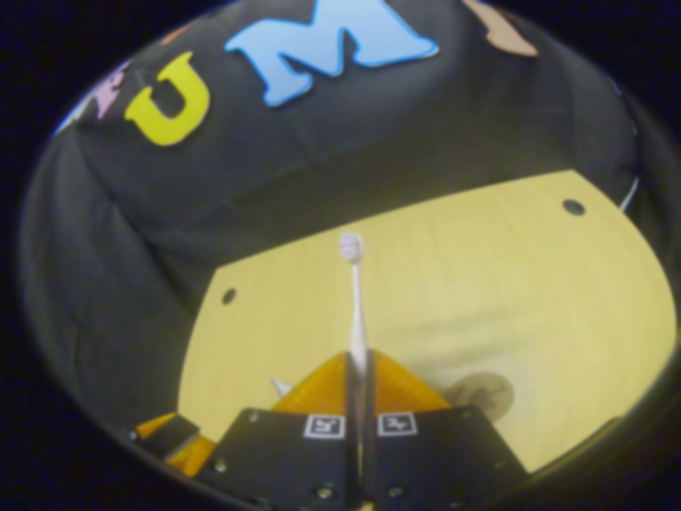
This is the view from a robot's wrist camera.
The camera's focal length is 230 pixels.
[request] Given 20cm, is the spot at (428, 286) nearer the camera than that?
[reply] No
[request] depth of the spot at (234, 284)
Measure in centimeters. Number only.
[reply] 59
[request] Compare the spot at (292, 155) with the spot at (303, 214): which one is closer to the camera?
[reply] spot at (292, 155)
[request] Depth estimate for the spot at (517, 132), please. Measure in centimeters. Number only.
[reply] 30
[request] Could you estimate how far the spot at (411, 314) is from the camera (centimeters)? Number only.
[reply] 32
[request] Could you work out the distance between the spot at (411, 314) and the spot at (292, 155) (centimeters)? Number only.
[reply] 40
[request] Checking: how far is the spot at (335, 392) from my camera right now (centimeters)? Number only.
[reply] 9
